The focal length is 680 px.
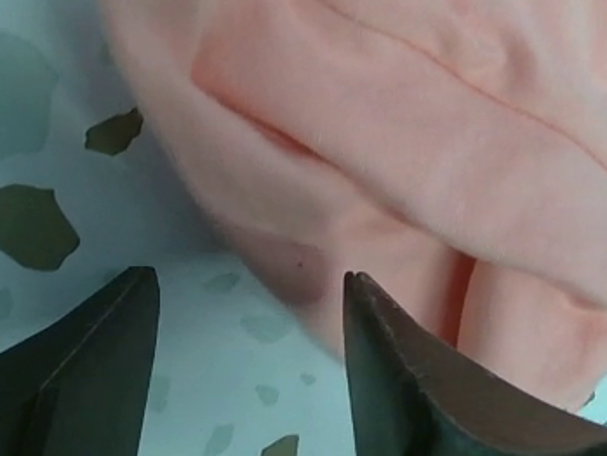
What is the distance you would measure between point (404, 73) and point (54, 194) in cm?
7.8

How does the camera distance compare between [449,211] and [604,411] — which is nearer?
[449,211]

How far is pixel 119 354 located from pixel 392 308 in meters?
0.047

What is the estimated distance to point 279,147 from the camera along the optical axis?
0.143 metres

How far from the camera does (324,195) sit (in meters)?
0.151

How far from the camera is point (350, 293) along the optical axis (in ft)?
0.448

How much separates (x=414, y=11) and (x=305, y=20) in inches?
1.00

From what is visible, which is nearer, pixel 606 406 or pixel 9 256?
pixel 9 256

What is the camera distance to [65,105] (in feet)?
0.420

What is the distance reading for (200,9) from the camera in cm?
12.6

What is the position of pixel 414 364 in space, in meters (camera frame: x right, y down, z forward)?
(0.015, 0.018, 0.095)

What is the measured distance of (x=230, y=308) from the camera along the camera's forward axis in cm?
16.4

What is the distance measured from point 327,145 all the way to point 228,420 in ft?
0.261

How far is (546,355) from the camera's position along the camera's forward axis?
188 mm

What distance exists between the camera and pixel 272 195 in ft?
0.485

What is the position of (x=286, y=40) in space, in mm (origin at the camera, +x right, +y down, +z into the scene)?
(-4, -37, 133)

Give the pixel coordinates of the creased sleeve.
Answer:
[414,82]

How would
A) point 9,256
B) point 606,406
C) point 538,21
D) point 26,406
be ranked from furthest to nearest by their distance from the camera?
point 606,406, point 538,21, point 9,256, point 26,406
